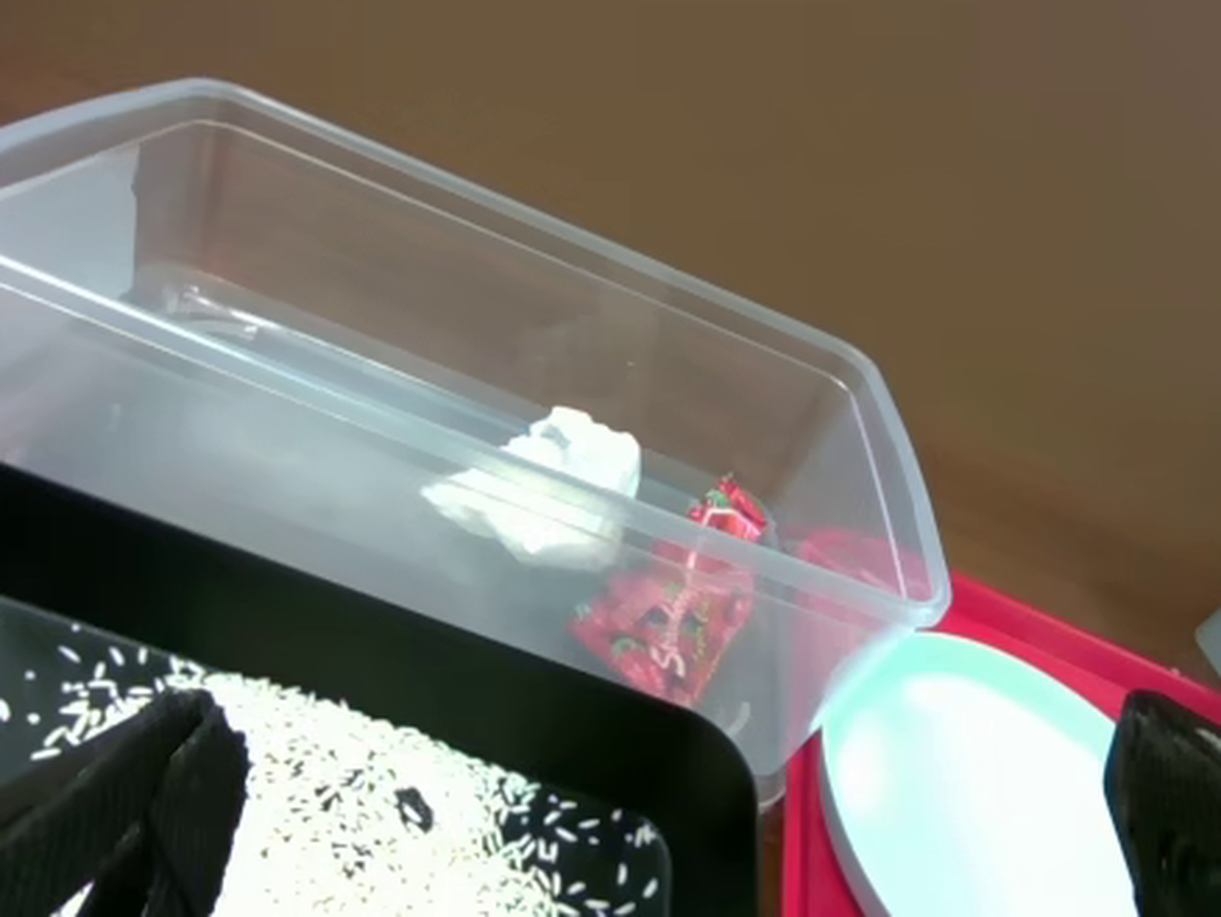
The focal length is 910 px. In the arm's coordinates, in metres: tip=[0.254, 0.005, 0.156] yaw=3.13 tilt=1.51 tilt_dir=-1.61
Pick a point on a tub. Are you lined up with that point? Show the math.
Tub: at (425, 305)
Where the gripper would land if lowered straight down: below the picture
Error right in the picture ≈ -0.070 m
Error up in the picture ≈ 0.318 m
Picture right, in the arm's axes = (cos(yaw), sin(yaw)) = (cos(3.13), sin(3.13)) = (-1.000, 0.012)
Picture up, in the arm's axes = (-sin(yaw), cos(yaw)) = (-0.012, -1.000)
Move = error right · picture right + error up · picture up = -0.070 · (-1.000, 0.012) + 0.318 · (-0.012, -1.000) = (0.066, -0.319) m
Goal = tip + move = (0.254, 0.005) + (0.066, -0.319) = (0.320, -0.314) m
Length of the move = √(0.066² + (-0.319)²) = 0.326 m
Lined up (within 0.02 m)? 0.326 ≥ 0.02, so no
